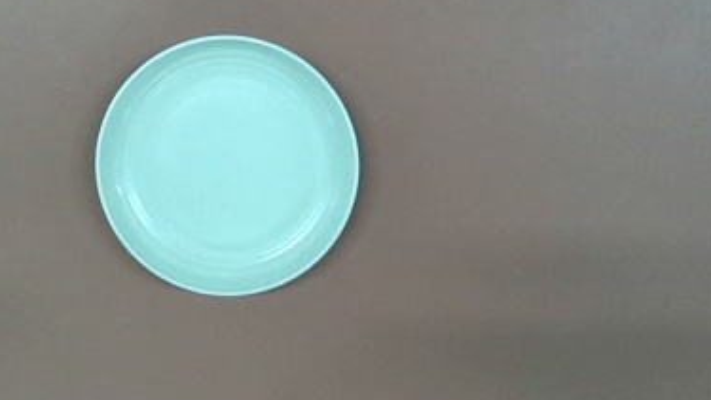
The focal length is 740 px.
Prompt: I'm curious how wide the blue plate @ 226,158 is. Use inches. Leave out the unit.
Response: 7.8

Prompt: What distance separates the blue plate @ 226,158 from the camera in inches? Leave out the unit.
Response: 22.6

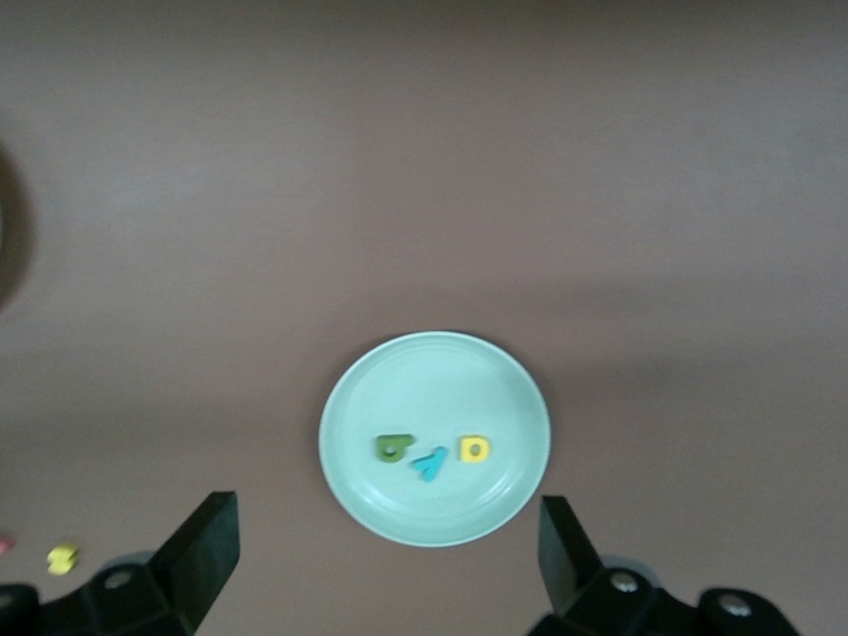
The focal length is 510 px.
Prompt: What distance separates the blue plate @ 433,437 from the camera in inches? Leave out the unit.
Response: 18.3

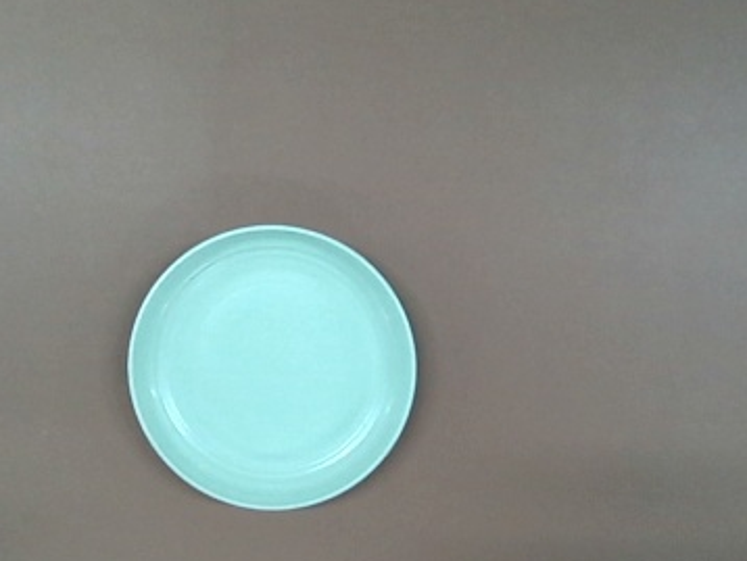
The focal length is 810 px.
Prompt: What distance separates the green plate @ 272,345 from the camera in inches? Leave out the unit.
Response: 22.7

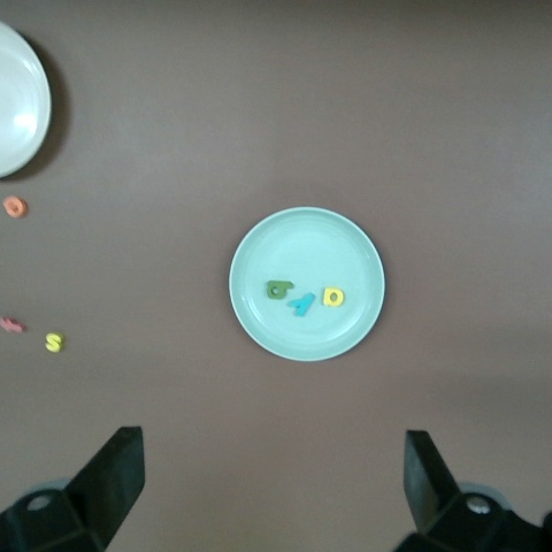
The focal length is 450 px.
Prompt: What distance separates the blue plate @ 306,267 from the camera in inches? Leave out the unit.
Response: 23.1

